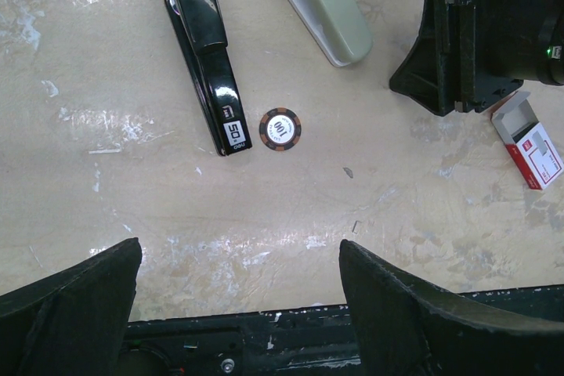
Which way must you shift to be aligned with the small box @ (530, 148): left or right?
right
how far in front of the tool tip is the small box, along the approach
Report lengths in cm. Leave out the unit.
19
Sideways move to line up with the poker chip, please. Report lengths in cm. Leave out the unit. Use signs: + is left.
-3
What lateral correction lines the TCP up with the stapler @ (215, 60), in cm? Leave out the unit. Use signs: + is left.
2
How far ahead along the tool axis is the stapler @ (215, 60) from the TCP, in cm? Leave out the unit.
15
